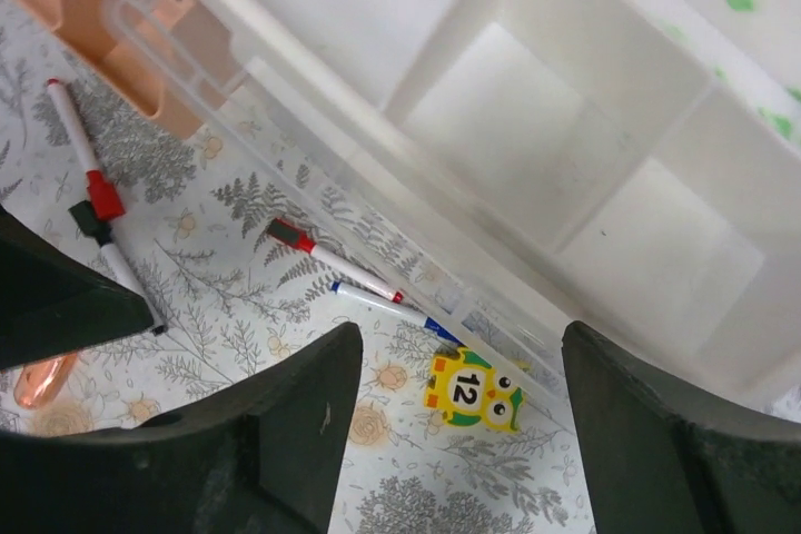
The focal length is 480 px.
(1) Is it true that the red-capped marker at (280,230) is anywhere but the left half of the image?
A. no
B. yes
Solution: A
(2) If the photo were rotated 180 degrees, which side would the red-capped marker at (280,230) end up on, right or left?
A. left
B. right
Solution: B
